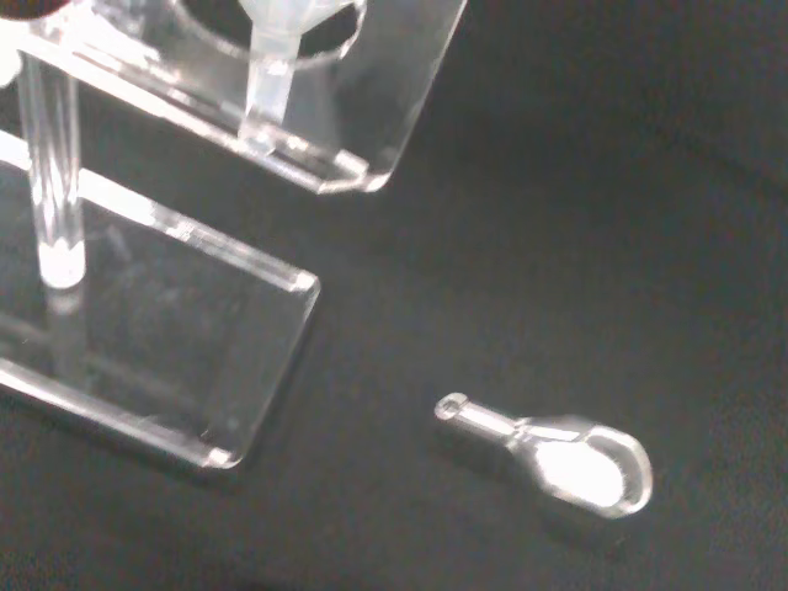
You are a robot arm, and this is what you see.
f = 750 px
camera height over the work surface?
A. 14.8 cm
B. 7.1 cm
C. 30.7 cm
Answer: C.
